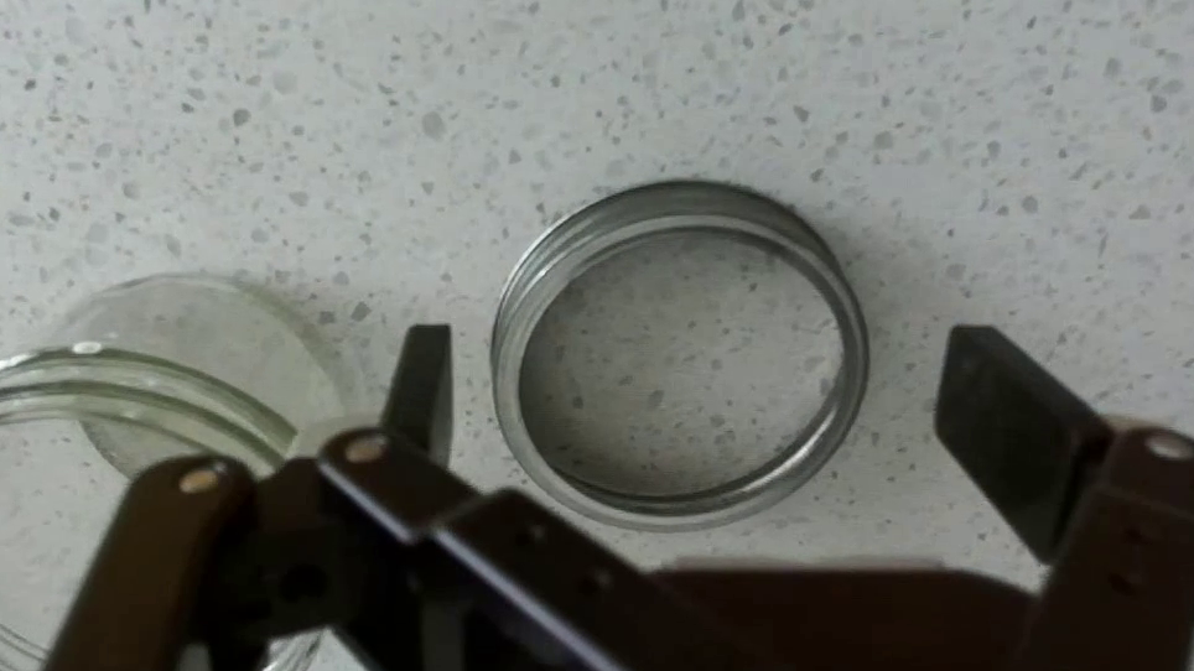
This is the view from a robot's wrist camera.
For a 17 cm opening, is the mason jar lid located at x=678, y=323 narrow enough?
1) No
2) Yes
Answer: 2) Yes
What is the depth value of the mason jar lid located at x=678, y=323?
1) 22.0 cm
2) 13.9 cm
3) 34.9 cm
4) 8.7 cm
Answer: 1) 22.0 cm
